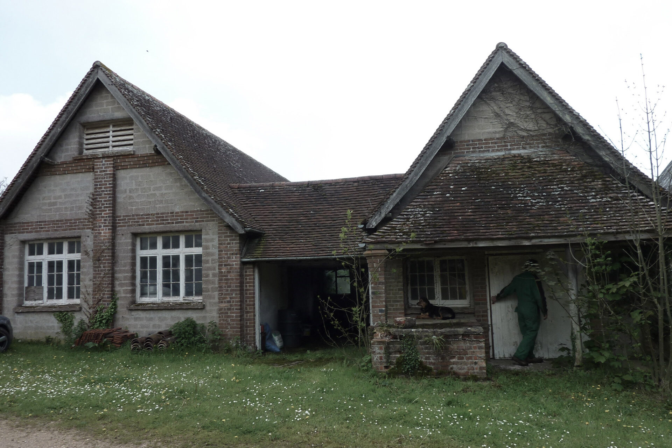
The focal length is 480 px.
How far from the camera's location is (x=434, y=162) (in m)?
11.1

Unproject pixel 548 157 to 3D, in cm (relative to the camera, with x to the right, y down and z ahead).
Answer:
(460, -144, 1043)

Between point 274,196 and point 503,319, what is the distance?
23.3ft

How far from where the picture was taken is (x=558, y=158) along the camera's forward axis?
10.3 meters

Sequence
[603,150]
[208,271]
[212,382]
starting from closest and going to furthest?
[212,382]
[603,150]
[208,271]

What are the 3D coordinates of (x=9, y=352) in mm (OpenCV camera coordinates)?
(-7536, 2958, 11133)

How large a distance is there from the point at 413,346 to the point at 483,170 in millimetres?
4345

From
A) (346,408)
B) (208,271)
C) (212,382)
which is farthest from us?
(208,271)

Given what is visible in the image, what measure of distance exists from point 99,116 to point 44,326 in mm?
5635

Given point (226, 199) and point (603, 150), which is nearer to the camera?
point (603, 150)

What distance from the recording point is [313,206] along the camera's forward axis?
13250 millimetres

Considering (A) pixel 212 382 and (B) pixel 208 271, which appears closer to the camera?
(A) pixel 212 382

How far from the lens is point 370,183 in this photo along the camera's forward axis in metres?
13.7

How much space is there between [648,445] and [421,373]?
351cm

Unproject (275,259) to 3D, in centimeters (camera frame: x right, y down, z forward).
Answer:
(-141, 83, 1128)

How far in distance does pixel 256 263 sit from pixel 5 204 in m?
7.03

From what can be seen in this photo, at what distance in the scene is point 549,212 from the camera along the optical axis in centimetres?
891

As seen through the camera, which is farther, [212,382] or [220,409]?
[212,382]

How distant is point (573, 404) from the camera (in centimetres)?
674

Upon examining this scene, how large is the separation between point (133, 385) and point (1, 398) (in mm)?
1872

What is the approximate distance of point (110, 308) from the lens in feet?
39.2

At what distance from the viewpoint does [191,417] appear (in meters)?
6.44

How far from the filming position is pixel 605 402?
271 inches
